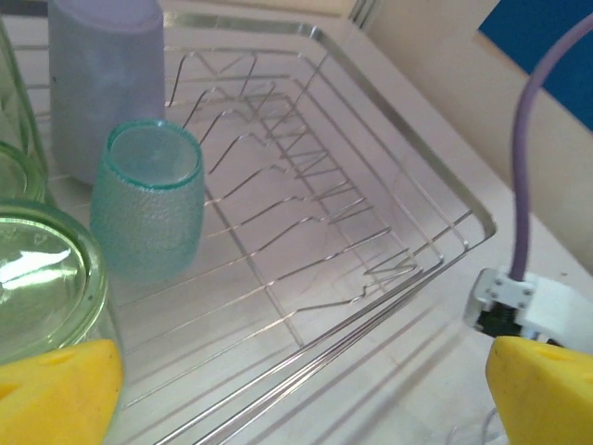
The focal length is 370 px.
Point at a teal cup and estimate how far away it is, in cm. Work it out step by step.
Position in the image: (149, 198)
Edge pixels: (91, 200), (203, 207)
Size in pixels = sqrt((203 - 91)**2 + (207 - 200)**2) = 112 px
True size ~ 6.3 cm
Depth = focal length * true size / size in pixels = 370 * 6.3 / 112 = 20.8 cm
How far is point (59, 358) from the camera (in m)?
0.081
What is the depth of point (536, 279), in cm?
21.9
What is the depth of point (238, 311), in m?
0.301
